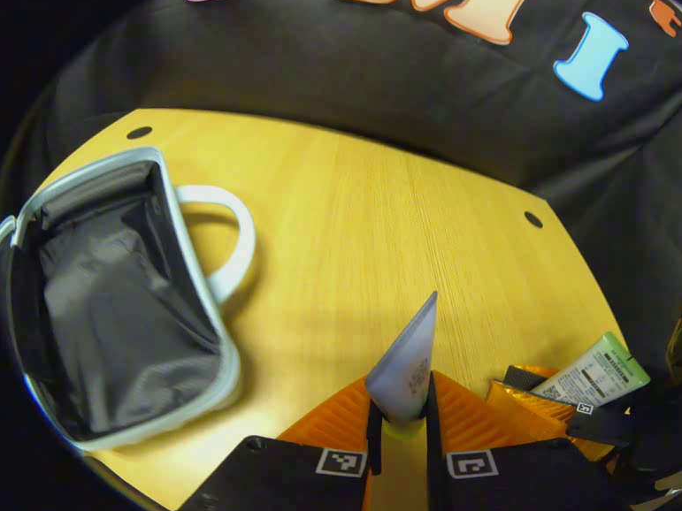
1. Which is closer to the camera if you compare the point at (x=312, y=86) and the white loop handle at (x=245, y=242)?
the white loop handle at (x=245, y=242)
2. Give me the direct distance from the point at (x=318, y=255) to the white loop handle at (x=245, y=242). Use mm.
100 mm
3. How far does the point at (x=261, y=220) lie from the point of view of this shot, in mm?
331 mm
